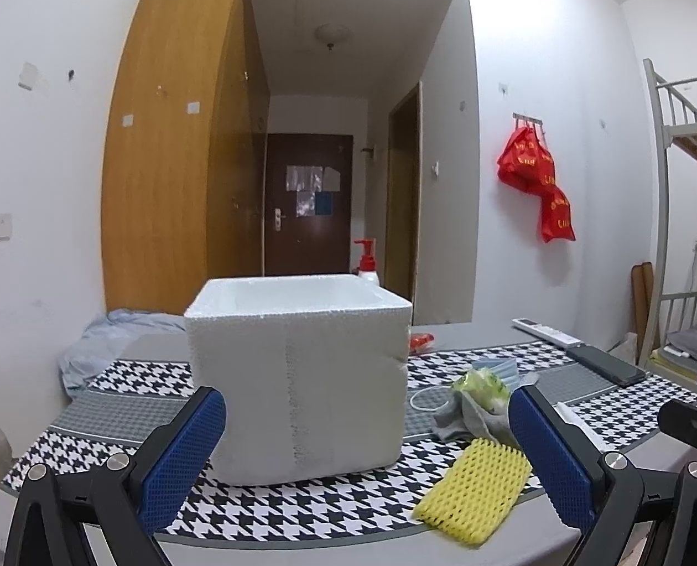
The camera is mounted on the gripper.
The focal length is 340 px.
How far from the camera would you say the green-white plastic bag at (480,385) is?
~35.2 centimeters

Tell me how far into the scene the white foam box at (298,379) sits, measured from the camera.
~24.9 centimeters

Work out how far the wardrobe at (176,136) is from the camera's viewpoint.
~134.3 centimeters

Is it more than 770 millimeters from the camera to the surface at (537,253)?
Yes

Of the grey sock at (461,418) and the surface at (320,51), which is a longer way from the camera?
The surface at (320,51)

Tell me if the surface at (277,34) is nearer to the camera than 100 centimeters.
No

